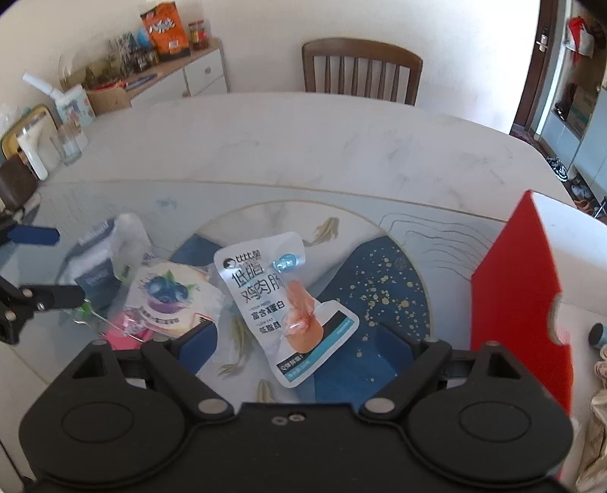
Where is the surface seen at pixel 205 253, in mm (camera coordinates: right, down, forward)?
(-81, -5, 233)

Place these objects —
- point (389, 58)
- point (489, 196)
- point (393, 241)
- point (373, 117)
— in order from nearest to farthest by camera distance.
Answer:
point (393, 241) < point (489, 196) < point (373, 117) < point (389, 58)

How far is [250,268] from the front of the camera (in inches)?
7.40

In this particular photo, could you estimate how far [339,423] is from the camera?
0.173ft

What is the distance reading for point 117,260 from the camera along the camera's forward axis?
0.187 metres

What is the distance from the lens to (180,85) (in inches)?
26.80

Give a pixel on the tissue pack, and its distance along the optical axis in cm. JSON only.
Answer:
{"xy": [103, 258], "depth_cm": 17.9}

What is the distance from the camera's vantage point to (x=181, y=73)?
0.661 meters

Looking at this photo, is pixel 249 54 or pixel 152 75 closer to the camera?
pixel 152 75

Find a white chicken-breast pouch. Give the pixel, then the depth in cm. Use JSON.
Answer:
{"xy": [280, 295], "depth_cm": 18.2}

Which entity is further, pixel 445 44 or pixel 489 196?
pixel 445 44

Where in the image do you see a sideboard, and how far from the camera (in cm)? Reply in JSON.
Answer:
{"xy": [171, 72], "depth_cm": 62.2}

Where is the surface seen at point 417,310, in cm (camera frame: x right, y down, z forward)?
(8.7, 3.7, 19.4)

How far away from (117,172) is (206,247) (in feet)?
0.767

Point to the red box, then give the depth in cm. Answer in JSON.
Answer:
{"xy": [520, 280], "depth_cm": 12.5}

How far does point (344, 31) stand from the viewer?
0.710m

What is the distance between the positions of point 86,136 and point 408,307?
0.637m

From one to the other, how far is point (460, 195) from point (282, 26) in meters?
0.900

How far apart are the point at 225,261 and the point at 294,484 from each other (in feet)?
0.544

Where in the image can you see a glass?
(68, 146)

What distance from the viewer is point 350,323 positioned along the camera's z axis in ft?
0.580

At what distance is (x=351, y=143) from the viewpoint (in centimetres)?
33.2
